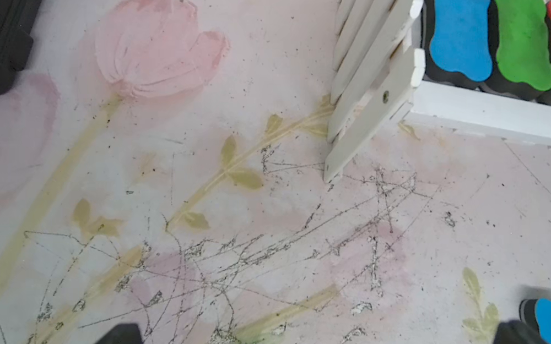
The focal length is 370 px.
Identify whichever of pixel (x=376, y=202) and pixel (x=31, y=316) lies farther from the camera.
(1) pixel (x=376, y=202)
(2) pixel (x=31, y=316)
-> (1) pixel (x=376, y=202)
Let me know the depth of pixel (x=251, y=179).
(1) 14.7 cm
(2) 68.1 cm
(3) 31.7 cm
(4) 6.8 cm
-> (3) 31.7 cm
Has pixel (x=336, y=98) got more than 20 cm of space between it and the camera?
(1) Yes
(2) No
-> (1) Yes
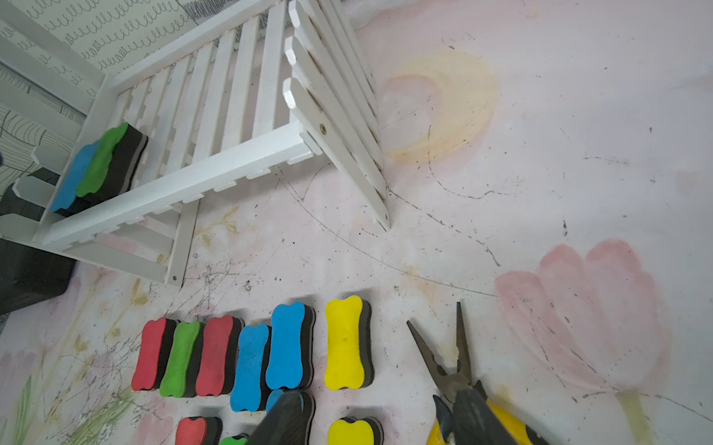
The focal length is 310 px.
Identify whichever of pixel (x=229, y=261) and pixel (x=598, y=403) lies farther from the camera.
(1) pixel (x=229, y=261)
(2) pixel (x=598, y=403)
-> (1) pixel (x=229, y=261)
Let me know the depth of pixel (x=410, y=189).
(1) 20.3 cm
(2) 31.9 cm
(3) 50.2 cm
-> (2) 31.9 cm
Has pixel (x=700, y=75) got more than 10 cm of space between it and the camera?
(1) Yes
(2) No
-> (1) Yes
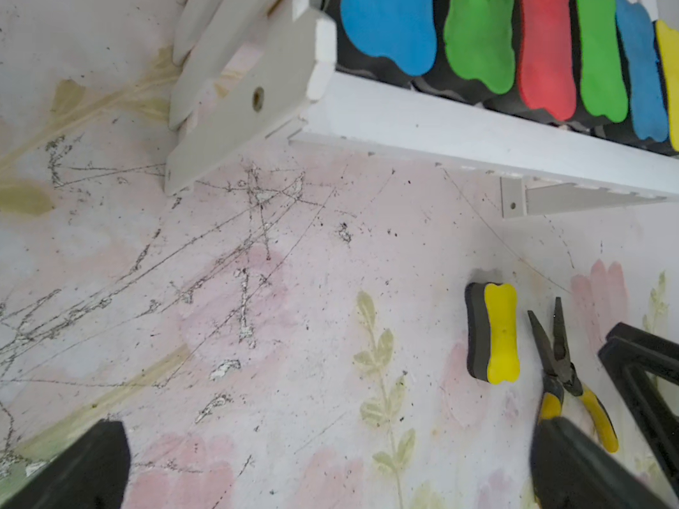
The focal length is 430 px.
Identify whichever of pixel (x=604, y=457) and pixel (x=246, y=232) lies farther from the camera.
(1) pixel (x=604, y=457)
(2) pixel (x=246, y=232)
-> (2) pixel (x=246, y=232)
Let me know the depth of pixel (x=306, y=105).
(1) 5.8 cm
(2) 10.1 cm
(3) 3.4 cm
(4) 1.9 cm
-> (2) 10.1 cm
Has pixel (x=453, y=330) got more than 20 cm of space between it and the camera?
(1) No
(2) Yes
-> (2) Yes
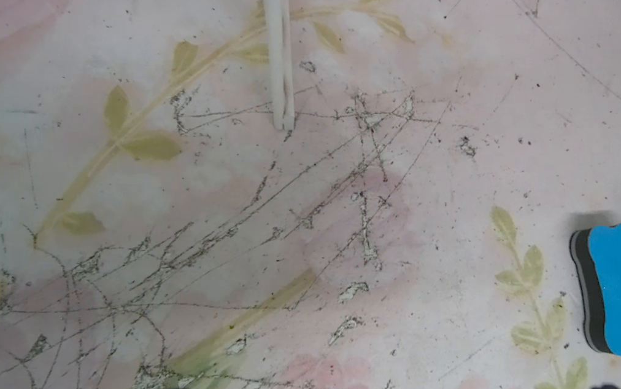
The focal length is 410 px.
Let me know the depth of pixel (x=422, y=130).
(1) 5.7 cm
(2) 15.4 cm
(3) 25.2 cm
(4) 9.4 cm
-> (3) 25.2 cm
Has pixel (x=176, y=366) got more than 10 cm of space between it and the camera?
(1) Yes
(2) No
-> (1) Yes
